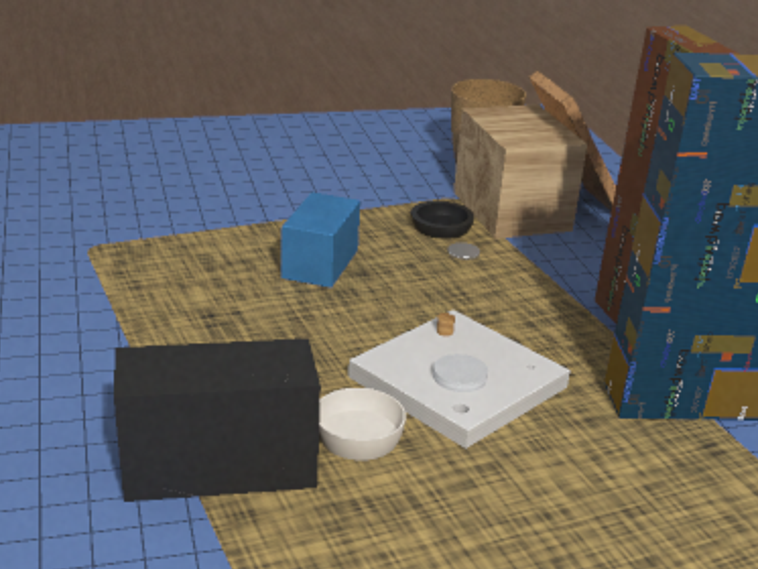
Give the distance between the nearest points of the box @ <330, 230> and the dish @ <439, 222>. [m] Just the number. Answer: 0.058
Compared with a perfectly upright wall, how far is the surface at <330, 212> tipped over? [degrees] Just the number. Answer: 90
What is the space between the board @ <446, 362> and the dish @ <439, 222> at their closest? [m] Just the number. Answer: 0.130
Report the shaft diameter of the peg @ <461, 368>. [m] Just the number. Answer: 0.033
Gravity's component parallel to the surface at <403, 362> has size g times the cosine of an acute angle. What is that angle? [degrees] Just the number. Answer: 90
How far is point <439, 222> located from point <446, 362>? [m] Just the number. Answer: 0.237
